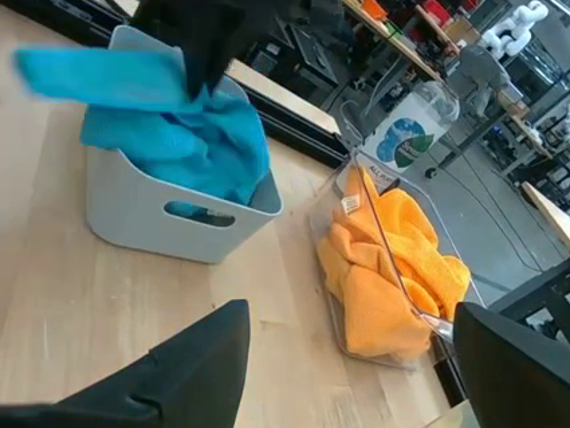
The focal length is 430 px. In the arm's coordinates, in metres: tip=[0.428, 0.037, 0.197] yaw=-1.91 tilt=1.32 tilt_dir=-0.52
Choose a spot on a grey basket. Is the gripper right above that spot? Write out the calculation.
Grey basket: at (171, 209)
Spot straight below the gripper: below the image
Offset right in the image: about -0.038 m
Offset up in the image: about 0.186 m
Image right, in the arm's axes = (cos(yaw), sin(yaw)) = (cos(-1.91), sin(-1.91)) = (-0.333, -0.943)
Image up, in the arm's axes = (-sin(yaw), cos(yaw)) = (0.943, -0.333)
Move = offset right * image right + offset up * image up = -0.038 * (-0.333, -0.943) + 0.186 * (0.943, -0.333) = (0.188, -0.026) m
Target = tip + move = (0.428, 0.037) + (0.188, -0.026) = (0.616, 0.011) m
Distance to move = sqrt(0.188^2 + (-0.026)^2) = 0.190 m
Lined up (within 0.02 m)? 0.190 >= 0.02, so no
